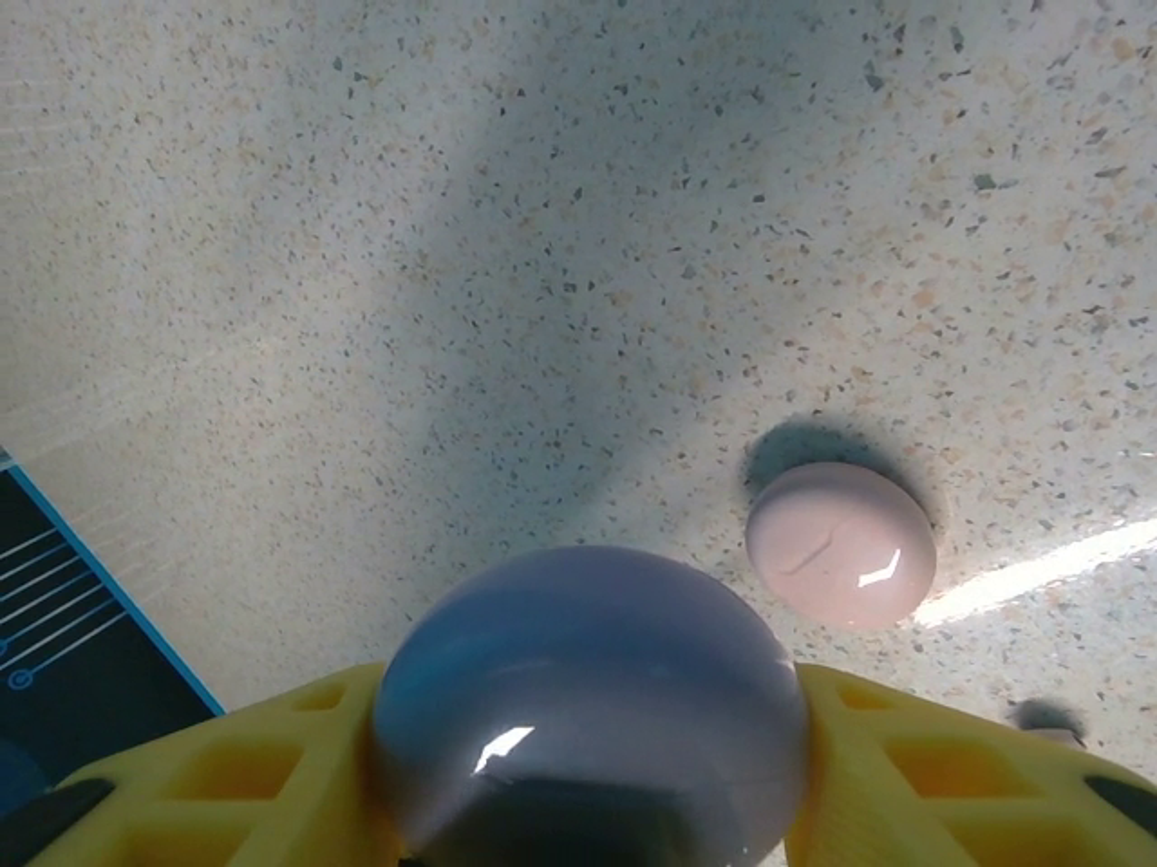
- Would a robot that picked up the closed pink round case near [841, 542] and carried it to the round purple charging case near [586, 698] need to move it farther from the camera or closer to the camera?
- closer
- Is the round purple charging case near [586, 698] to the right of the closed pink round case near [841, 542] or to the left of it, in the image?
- left
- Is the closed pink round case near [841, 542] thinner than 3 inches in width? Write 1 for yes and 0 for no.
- 1
